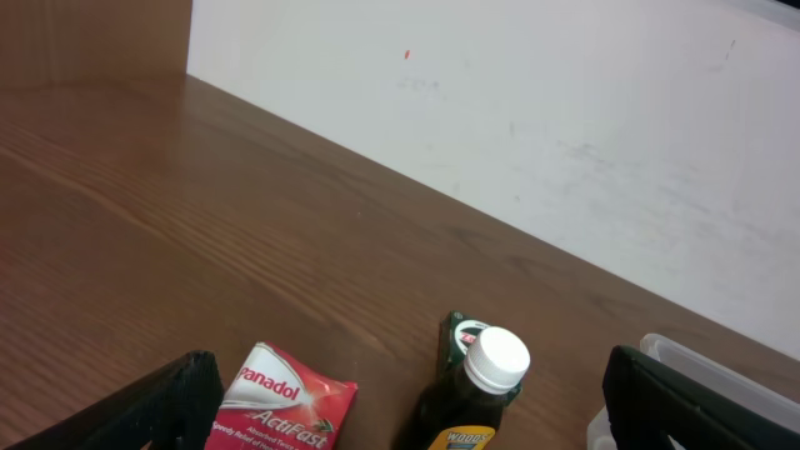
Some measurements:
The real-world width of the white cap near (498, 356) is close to 3.0 cm.
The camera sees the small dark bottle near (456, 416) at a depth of 21.6 cm.
